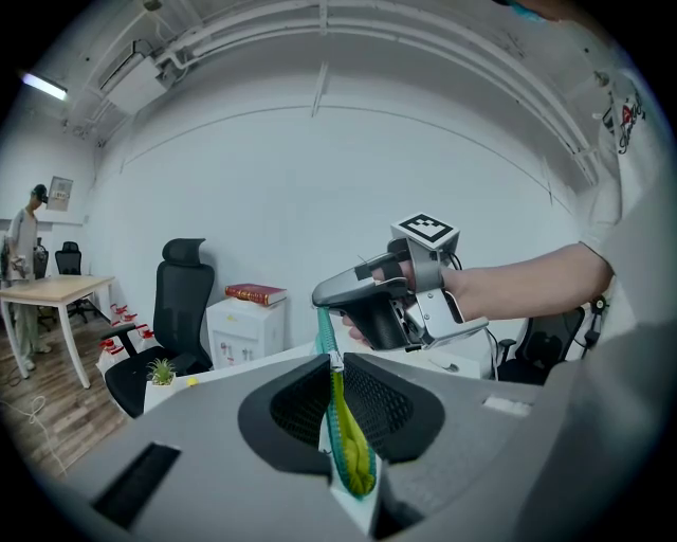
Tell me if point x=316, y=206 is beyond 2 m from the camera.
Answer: No
